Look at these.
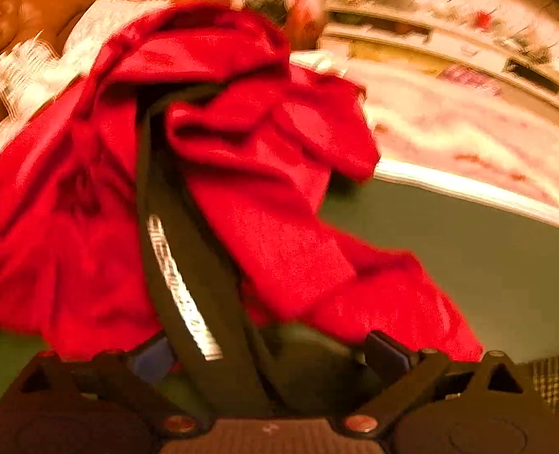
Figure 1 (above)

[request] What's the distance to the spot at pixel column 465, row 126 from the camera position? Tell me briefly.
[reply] About 33.3 cm.
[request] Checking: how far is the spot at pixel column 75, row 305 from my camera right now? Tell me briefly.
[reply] 14.7 cm.
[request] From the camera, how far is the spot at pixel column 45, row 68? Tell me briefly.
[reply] Looks like 67.9 cm.
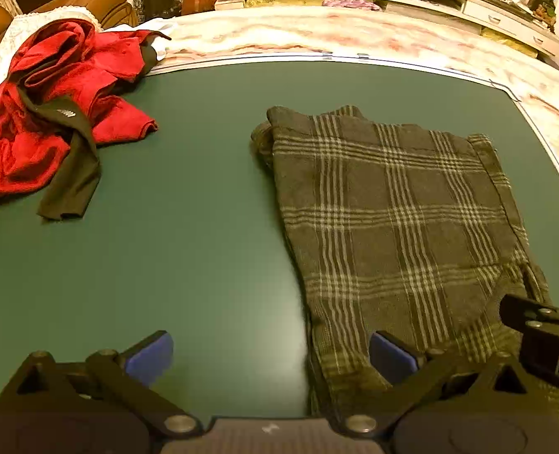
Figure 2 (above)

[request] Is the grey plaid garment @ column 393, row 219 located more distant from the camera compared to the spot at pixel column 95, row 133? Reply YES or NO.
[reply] NO.
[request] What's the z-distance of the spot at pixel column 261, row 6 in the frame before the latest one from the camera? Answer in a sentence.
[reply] The spot at pixel column 261, row 6 in the frame before the latest one sits about 156.2 cm away.
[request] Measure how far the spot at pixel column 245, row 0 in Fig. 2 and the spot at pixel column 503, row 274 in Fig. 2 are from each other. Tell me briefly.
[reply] Close to 197.4 cm.
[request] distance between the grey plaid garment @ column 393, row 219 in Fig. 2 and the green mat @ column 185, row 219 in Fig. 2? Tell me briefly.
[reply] Straight line: 16.1 cm.
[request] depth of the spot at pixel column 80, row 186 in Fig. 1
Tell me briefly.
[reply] 17.1 cm from the camera.
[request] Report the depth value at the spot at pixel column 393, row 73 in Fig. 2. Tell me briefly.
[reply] 34.8 cm from the camera.
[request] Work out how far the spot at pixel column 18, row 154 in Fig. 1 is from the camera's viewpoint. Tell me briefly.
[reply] The depth is 15.0 cm.
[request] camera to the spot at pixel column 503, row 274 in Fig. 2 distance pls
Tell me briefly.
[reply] It's 18.0 cm away.
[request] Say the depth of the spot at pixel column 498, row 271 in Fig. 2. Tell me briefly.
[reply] The depth is 18.1 cm.
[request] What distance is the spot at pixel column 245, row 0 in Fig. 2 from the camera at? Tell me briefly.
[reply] It's about 148.4 cm away.
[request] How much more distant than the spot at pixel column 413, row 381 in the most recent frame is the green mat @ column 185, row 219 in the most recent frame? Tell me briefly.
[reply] That's about 16.4 cm.
